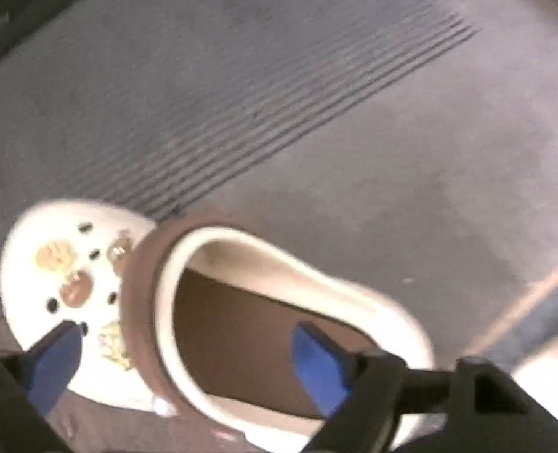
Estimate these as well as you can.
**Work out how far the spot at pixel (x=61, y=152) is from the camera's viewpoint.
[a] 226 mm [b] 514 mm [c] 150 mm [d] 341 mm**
[d]

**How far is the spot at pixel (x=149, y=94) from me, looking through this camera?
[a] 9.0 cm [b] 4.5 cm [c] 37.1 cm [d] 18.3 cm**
[c]

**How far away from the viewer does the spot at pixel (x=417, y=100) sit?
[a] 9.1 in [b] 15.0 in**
[b]

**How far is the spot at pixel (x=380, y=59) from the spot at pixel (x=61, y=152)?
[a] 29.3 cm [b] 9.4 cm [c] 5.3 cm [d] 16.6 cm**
[a]

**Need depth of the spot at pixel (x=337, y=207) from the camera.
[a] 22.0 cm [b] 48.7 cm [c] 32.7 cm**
[c]

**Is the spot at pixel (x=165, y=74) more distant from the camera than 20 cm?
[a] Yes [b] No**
[a]

